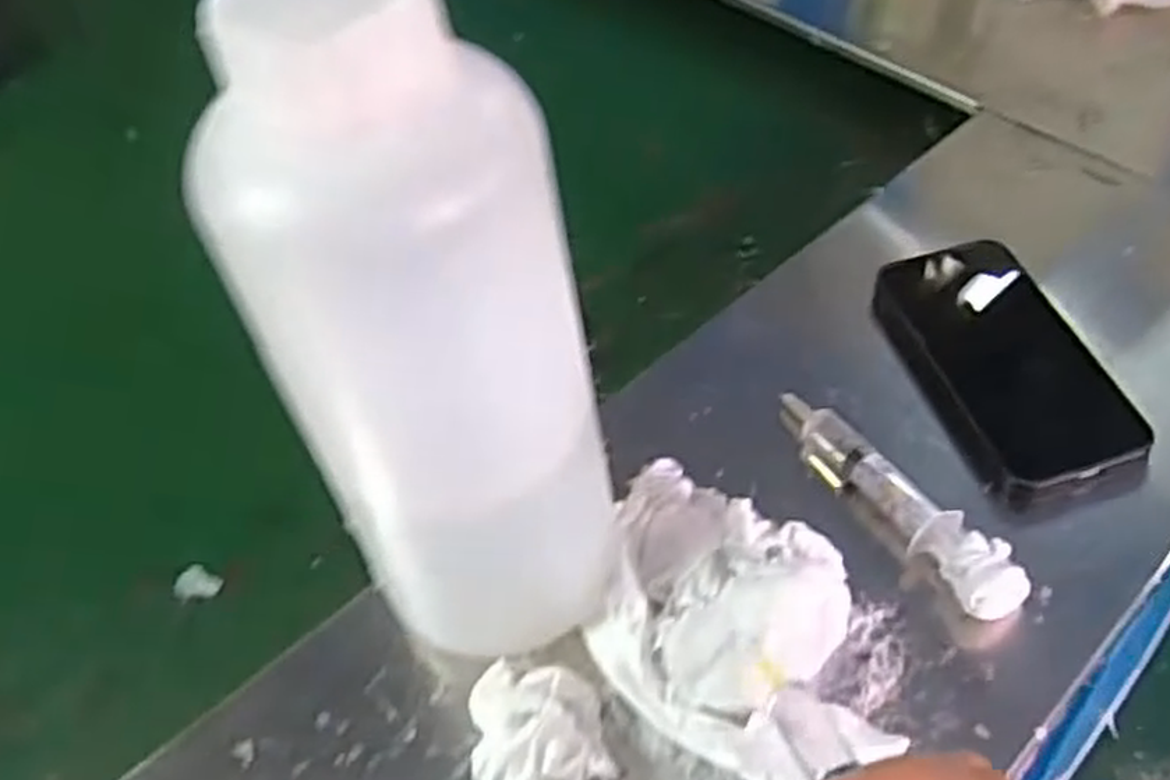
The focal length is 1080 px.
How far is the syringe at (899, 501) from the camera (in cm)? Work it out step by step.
Endpoints: (785, 393), (1018, 609)
Physical size ≈ 13.2 cm
Apparent size = √((1018 − 785)² + (609 − 393)²) = 318 px
Depth = focal length × physical size / apparent size = 1080 × 13.2 / 318 = 44.8 cm
